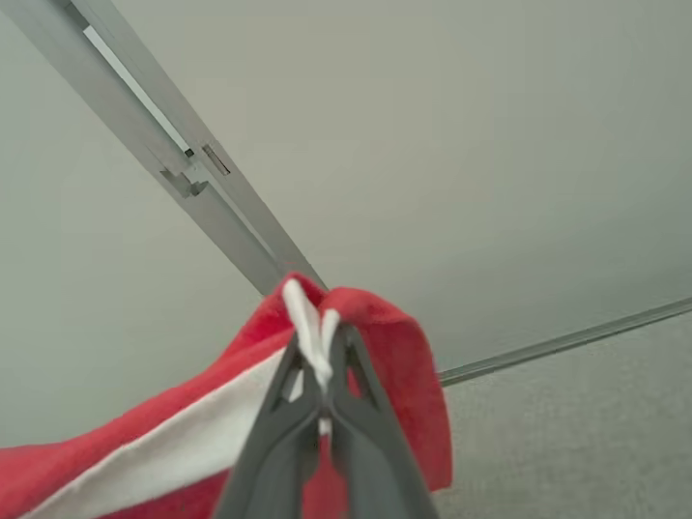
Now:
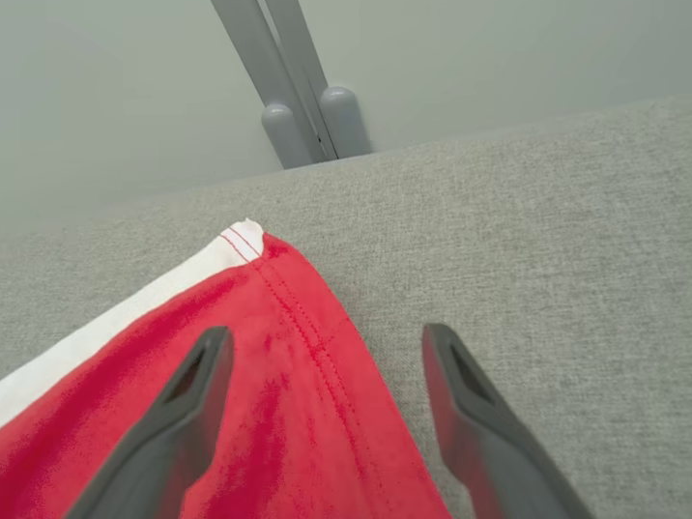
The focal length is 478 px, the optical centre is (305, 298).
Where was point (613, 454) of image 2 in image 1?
out of view
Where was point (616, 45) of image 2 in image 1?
[565, 254]
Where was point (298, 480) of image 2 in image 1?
out of view
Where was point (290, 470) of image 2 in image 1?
out of view
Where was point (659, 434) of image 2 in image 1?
out of view
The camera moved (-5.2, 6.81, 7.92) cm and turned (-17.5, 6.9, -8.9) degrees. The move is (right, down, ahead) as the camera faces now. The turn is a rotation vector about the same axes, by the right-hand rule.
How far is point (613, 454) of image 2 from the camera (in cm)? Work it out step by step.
Same point in image 1: out of view, so can't triangulate
Depth by eye ≈ 13.6 cm
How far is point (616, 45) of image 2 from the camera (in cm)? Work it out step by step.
Same point in image 1: (565, 254)
Lens distortion: too large to triangulate
Depth by eye ≈ 42.8 cm
